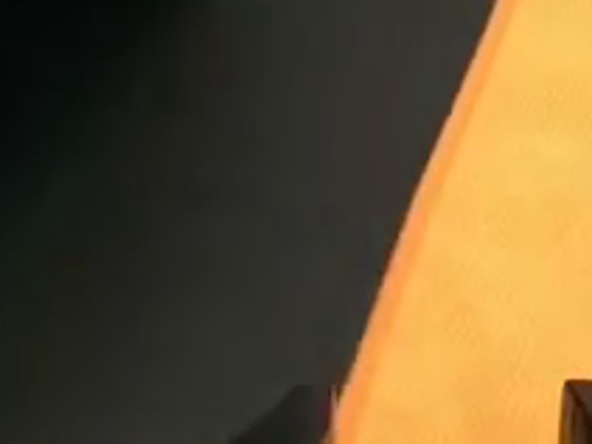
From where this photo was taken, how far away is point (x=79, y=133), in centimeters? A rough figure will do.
Somewhere near 26 centimeters.
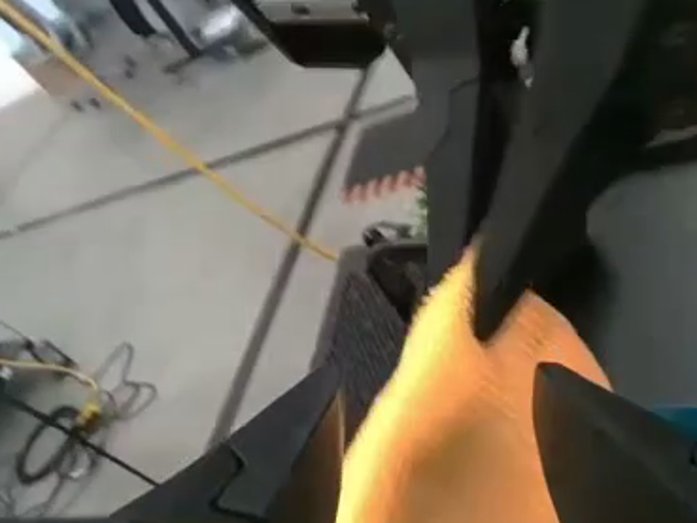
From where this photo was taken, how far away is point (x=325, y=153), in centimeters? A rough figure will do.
Somewhere near 270 centimeters.
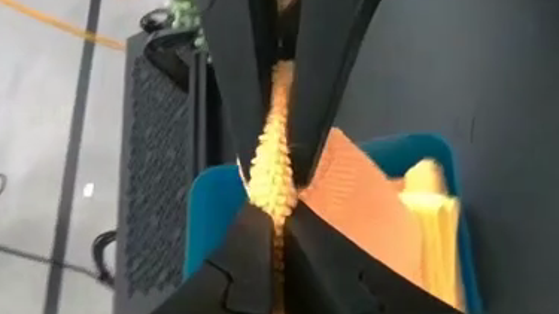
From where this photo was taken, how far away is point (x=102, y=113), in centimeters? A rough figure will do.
Somewhere near 186 centimeters.
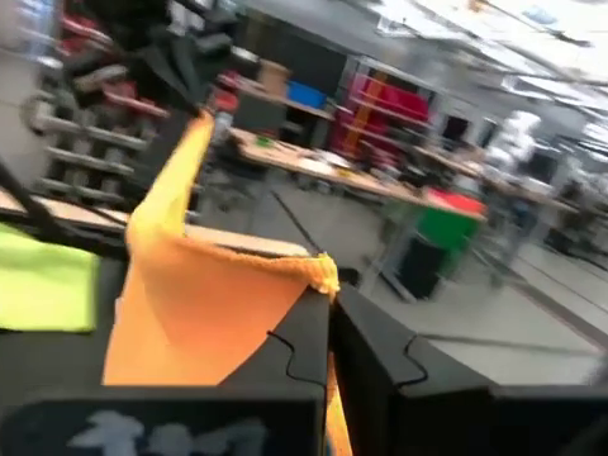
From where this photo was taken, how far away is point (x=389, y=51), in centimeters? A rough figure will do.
Somewhere near 467 centimeters.
